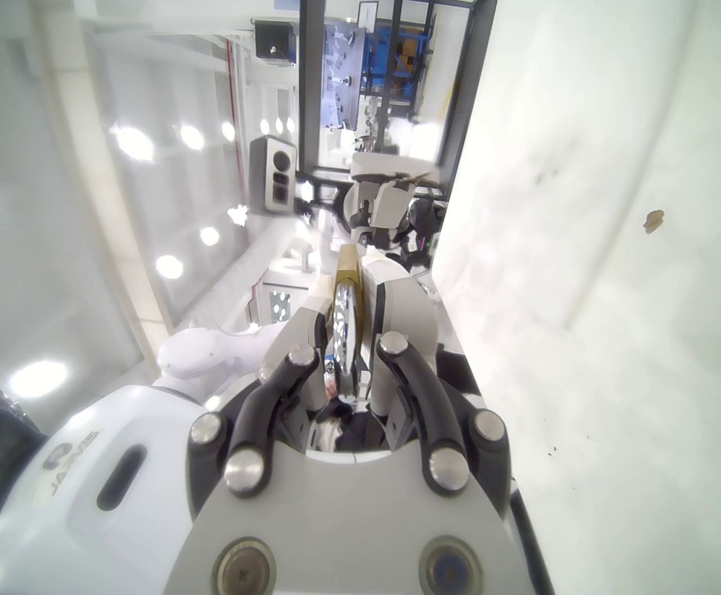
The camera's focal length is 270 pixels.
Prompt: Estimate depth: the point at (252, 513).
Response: about 5.2 cm

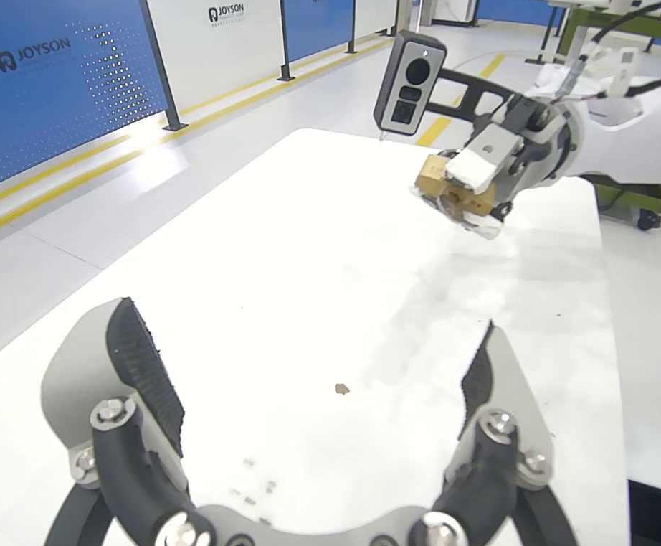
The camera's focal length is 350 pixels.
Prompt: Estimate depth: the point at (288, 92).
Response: about 318.3 cm

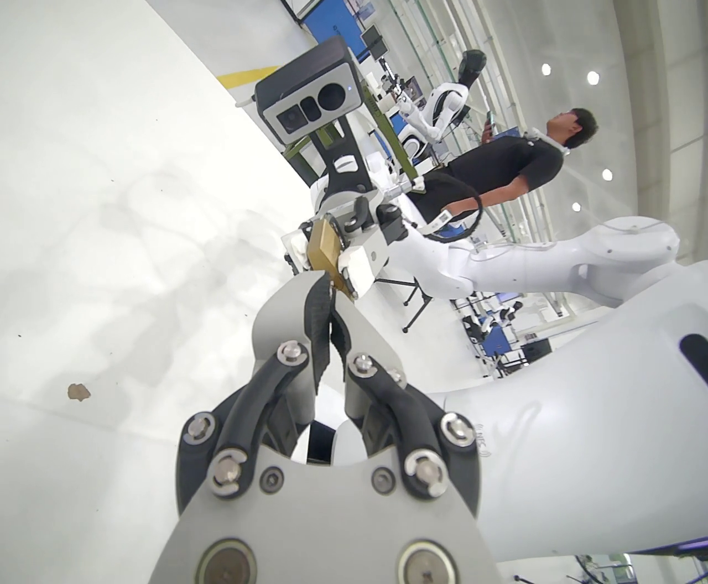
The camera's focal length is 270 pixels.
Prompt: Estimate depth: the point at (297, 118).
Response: about 17.3 cm

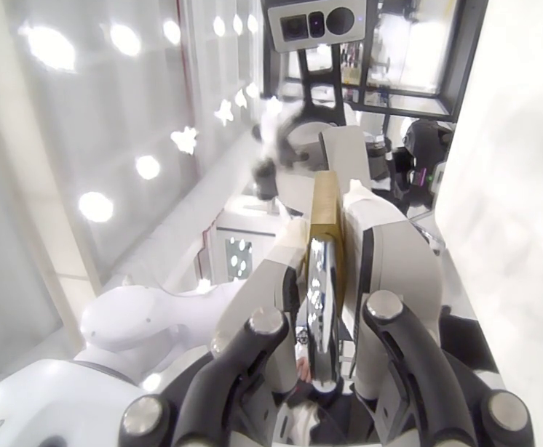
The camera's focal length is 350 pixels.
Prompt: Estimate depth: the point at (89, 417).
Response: about 35.6 cm

